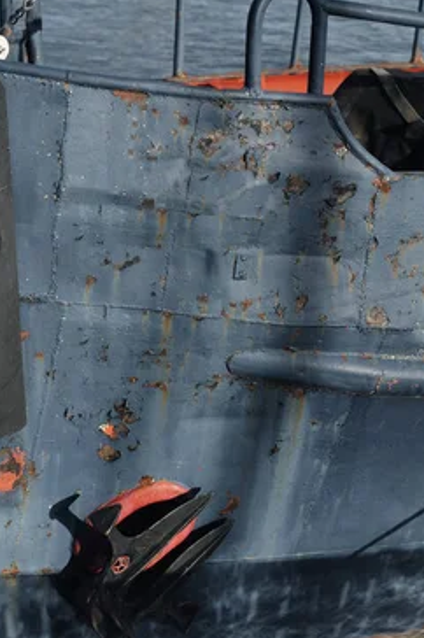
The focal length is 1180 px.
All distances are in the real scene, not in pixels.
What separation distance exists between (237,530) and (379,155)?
5.05 ft

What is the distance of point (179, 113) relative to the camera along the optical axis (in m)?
3.96

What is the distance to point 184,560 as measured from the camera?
4.42m

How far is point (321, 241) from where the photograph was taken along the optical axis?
414 cm

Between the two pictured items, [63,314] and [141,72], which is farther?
[141,72]

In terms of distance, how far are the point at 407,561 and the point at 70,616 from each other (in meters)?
1.45

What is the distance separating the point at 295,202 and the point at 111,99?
2.34 feet

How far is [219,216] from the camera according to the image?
4.07 meters

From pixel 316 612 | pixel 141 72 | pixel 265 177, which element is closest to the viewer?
pixel 265 177

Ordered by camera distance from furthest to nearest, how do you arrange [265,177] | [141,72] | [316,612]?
[141,72], [316,612], [265,177]

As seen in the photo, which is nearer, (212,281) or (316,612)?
(212,281)

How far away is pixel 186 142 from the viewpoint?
398 cm

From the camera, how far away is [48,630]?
14.8ft

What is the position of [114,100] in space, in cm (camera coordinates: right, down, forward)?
(-32, -71, 392)

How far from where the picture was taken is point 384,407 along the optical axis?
4463mm

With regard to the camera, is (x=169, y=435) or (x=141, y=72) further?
(x=141, y=72)

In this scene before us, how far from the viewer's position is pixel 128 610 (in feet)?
14.5

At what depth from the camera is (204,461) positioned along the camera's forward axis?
4398 mm

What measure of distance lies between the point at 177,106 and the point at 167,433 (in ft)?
3.89

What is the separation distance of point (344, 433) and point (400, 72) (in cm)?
162

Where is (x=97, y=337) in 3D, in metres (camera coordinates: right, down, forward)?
(-0.40, 0.06, 4.15)

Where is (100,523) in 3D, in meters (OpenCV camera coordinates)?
(-0.41, 0.75, 4.30)

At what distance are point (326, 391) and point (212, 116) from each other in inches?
43.1
